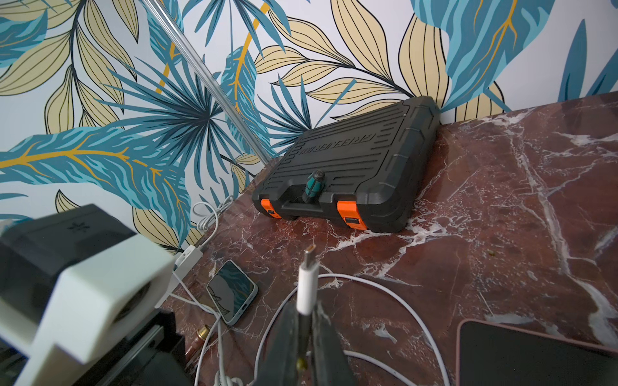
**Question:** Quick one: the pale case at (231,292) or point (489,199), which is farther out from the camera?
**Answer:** My answer is the pale case at (231,292).

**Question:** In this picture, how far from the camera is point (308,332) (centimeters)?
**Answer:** Estimated at 9 cm.

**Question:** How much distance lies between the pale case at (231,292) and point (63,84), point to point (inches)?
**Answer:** It's about 26 in.

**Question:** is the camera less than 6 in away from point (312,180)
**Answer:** No.

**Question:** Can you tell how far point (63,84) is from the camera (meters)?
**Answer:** The depth is 0.56 m.

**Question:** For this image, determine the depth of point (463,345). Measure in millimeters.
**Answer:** That's 196 mm.

